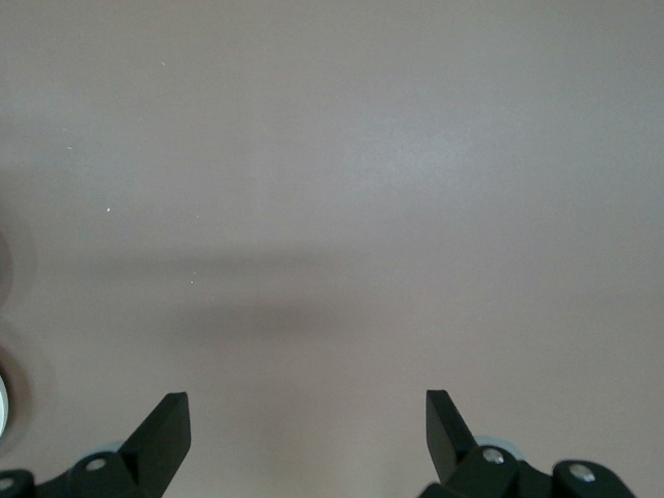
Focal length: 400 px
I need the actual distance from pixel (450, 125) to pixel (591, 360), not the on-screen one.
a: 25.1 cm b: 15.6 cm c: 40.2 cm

c: 40.2 cm

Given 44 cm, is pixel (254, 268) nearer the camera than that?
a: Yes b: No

b: No

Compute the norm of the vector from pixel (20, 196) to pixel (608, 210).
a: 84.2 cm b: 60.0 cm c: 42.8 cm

a: 84.2 cm

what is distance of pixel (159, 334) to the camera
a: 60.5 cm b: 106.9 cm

a: 60.5 cm

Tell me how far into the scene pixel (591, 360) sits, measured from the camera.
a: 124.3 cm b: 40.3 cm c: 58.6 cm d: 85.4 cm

c: 58.6 cm

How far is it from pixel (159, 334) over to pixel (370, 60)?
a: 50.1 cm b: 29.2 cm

a: 50.1 cm

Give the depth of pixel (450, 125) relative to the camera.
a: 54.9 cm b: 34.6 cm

a: 54.9 cm

